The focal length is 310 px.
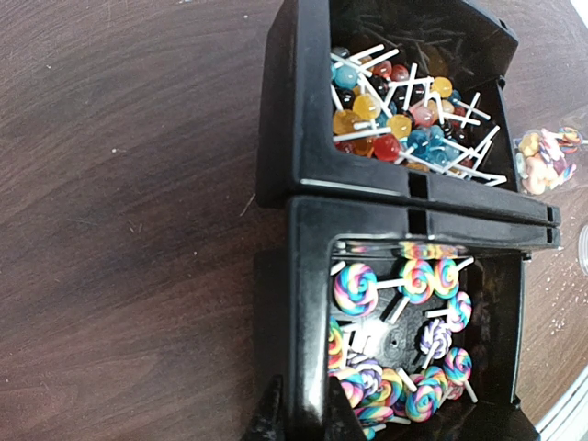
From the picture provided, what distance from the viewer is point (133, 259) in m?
0.18

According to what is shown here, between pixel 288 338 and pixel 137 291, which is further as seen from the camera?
pixel 137 291

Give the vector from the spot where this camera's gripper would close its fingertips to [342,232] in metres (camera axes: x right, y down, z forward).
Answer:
(0.008, -0.052, -0.024)

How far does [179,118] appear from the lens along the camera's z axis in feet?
0.62

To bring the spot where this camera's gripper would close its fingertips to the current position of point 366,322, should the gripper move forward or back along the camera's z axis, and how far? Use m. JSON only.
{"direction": "forward", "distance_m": 0.064}

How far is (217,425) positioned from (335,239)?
7.14 inches

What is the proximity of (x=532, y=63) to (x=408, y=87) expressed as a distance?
27.3 cm

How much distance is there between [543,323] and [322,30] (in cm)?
33.2

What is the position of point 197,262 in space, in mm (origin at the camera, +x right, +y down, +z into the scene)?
(-64, 20, 184)

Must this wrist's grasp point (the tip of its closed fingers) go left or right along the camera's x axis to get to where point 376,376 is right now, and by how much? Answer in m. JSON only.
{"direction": "right", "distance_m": 0.036}

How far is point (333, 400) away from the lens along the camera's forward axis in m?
0.07

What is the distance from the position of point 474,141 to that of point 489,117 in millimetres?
21

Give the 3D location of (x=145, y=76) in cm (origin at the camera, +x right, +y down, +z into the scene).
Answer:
(-11.3, -11.0, 18.5)

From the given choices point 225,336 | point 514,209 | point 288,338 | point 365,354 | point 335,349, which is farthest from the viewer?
point 225,336

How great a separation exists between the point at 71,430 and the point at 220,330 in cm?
15.1

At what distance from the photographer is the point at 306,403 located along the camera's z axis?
64 mm

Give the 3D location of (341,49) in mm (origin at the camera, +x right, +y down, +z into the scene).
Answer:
(23, -103, 155)

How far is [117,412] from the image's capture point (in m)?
0.16

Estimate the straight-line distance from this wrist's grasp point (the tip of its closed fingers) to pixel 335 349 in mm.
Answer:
42

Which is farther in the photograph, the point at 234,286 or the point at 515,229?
the point at 234,286

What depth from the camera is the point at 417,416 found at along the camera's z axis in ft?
0.46

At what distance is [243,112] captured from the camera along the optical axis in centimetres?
19.7

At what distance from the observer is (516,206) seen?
99mm

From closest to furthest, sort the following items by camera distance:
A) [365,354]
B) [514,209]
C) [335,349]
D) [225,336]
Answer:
1. [514,209]
2. [335,349]
3. [365,354]
4. [225,336]

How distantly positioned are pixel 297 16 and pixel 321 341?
8.6 cm

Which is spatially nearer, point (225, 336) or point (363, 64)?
point (363, 64)

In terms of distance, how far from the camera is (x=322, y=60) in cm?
7.2
